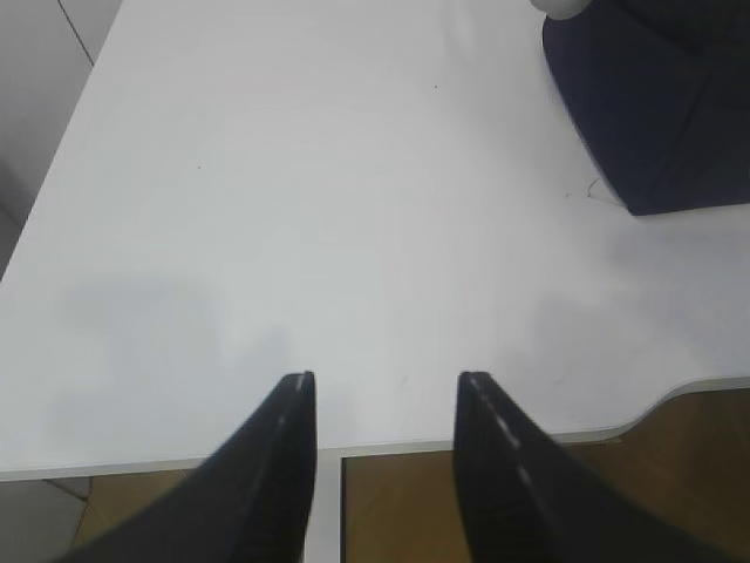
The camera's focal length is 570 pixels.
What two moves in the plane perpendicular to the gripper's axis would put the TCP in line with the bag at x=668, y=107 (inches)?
right 6.4 in, up 1.4 in
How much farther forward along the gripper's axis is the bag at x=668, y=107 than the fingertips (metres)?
~0.239 m
